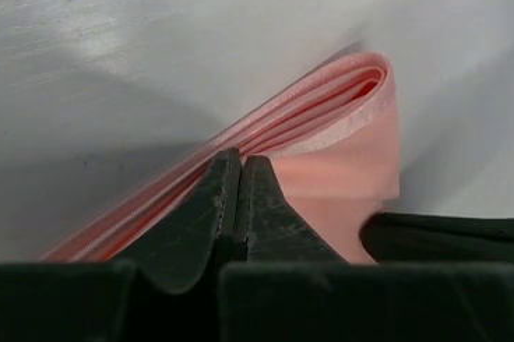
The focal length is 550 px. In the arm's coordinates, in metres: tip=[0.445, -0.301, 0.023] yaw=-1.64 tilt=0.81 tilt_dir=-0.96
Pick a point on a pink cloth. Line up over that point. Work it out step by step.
Pink cloth: at (327, 133)
Where the gripper would land: (226, 151)
Offset right in the picture ≈ 0.032 m
Offset up in the picture ≈ -0.002 m
Picture right, in the arm's axes = (cos(yaw), sin(yaw)) = (cos(-1.64), sin(-1.64)) = (-0.069, -0.998)
Picture up, in the arm's axes = (-sin(yaw), cos(yaw)) = (0.998, -0.069)
Move = offset right * picture right + offset up * picture up = 0.032 * (-0.069, -0.998) + (-0.002) * (0.998, -0.069) = (-0.004, -0.032) m
Target = tip + move = (0.445, -0.301) + (-0.004, -0.032) = (0.441, -0.333) m
Length of the move = sqrt((-0.004)^2 + (-0.032)^2) = 0.032 m
Lined up before the move (within 0.02 m)? 0.032 >= 0.02, so no
